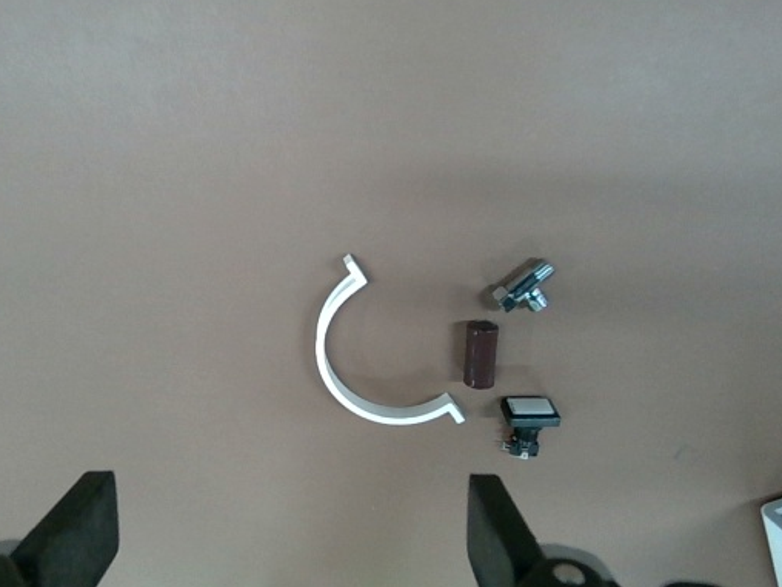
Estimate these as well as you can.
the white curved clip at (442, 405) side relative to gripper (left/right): right
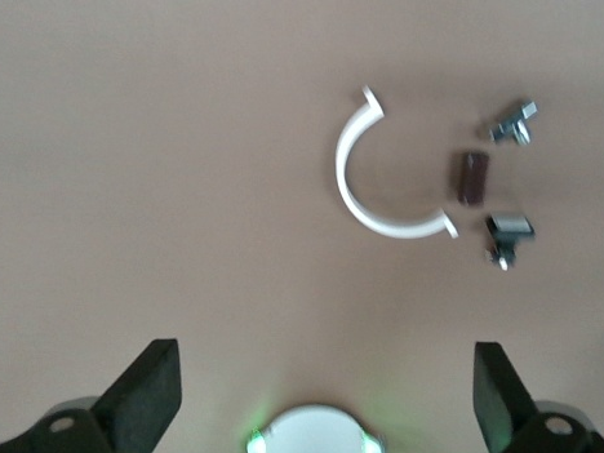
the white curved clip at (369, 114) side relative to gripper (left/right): right
